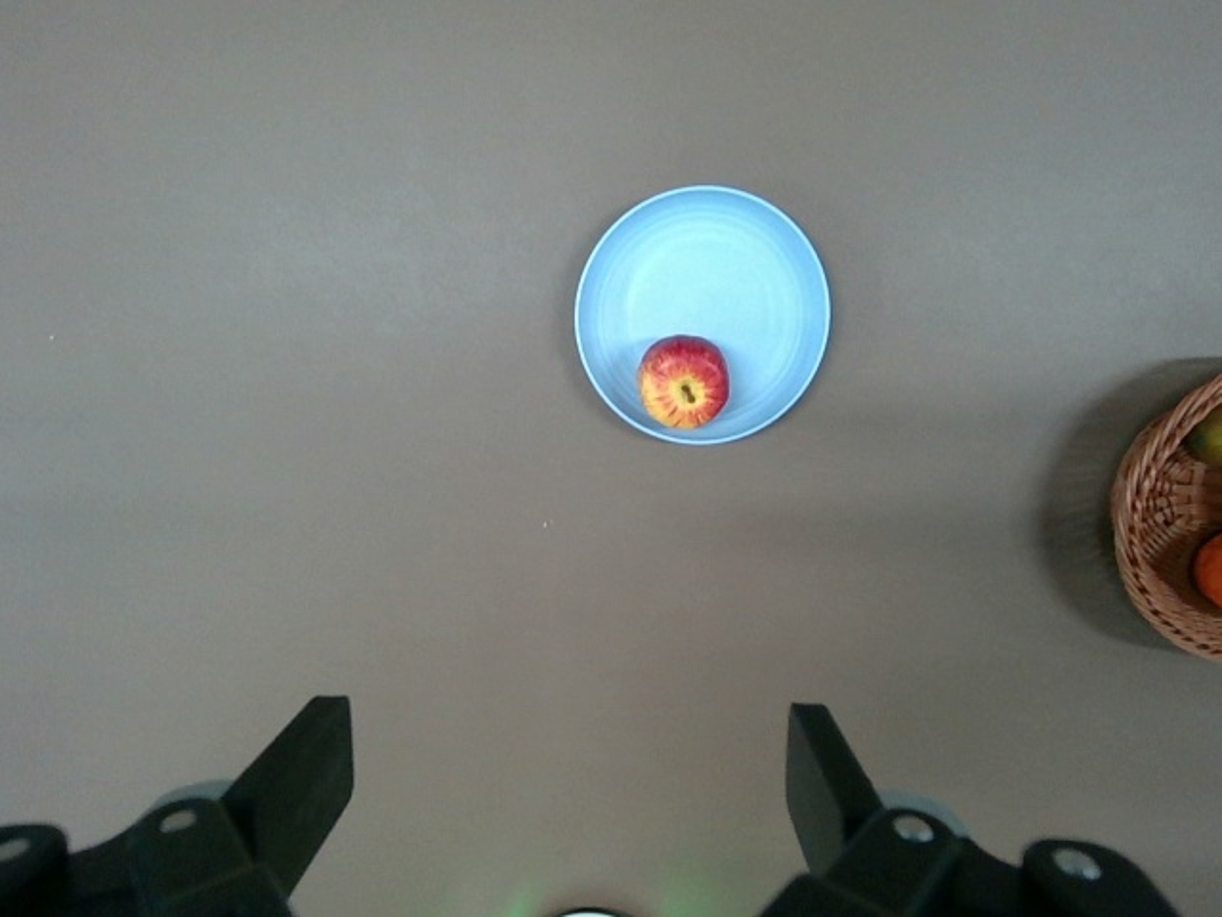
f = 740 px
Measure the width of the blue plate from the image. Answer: Approx. 19.9 centimeters.
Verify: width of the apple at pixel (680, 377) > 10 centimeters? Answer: No.
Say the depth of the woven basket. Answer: Approx. 59.6 centimeters.
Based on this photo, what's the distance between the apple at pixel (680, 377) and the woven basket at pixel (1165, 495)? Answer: Approx. 41.1 centimeters.
